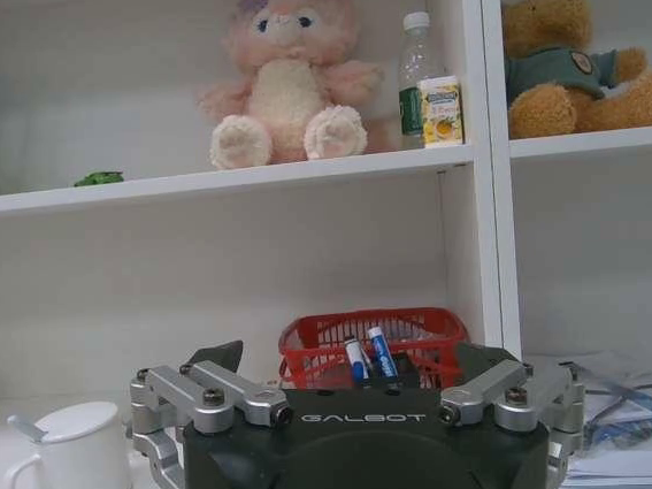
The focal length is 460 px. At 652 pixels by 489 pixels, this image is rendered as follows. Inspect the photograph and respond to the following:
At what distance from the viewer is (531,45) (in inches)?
23.66

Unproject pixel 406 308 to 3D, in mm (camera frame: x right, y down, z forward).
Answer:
(130, 104, 732)

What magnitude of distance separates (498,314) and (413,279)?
0.247 m

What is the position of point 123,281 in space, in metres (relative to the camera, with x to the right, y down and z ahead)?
(-0.351, 0.064, 0.780)

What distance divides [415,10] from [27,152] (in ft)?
2.259

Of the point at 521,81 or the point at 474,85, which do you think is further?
the point at 521,81

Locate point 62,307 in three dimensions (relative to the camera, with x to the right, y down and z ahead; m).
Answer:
(-0.468, 0.112, 0.797)

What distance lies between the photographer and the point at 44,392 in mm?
817

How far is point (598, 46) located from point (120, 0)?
0.753 m

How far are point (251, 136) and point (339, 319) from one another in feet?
1.148

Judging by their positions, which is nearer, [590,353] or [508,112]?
[508,112]

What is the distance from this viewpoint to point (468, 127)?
1.605 ft

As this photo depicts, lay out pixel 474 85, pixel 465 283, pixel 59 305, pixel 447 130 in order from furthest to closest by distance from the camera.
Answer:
pixel 59 305 → pixel 465 283 → pixel 447 130 → pixel 474 85

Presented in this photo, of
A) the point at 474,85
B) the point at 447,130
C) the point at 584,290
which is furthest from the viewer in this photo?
the point at 584,290

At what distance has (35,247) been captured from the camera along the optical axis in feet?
2.592

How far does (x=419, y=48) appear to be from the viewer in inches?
22.48

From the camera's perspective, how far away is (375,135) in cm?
70.0

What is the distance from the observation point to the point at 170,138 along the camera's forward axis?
74.6 centimetres

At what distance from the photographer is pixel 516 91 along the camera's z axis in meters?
0.594

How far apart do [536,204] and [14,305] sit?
911 millimetres

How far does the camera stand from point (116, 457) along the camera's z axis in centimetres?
48.3

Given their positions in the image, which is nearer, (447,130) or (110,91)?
(447,130)

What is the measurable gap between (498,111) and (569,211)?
0.316 metres
